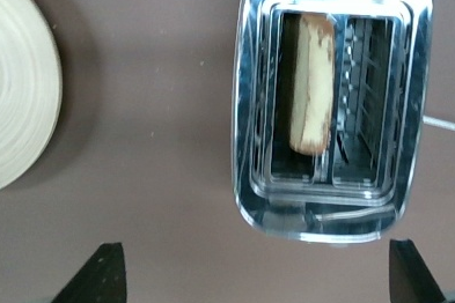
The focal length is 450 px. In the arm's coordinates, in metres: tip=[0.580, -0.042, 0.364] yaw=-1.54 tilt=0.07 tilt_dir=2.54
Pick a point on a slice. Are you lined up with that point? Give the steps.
Slice: pixel (309, 113)
Going straight down, the gripper lands at: (288, 81)
Offset right in the image ≈ 0.022 m
Offset up in the image ≈ 0.006 m (measured in the arm's xy plane; from this camera angle, the point appears below the landing spot)
Image right, in the arm's axes = (cos(yaw), sin(yaw)) = (cos(-1.54), sin(-1.54)) = (0.031, -1.000)
Image up, in the arm's axes = (-sin(yaw), cos(yaw)) = (1.000, 0.031)
Move = offset right × image right + offset up × image up = 0.022 × (0.031, -1.000) + 0.006 × (1.000, 0.031) = (0.007, -0.022) m
New position = tip + move = (0.580, -0.042) + (0.007, -0.022) = (0.587, -0.064) m
Length of the move = √(0.007² + (-0.022)²) = 0.023 m
Lined up (within 0.02 m)? 0.023 ≥ 0.02, so no
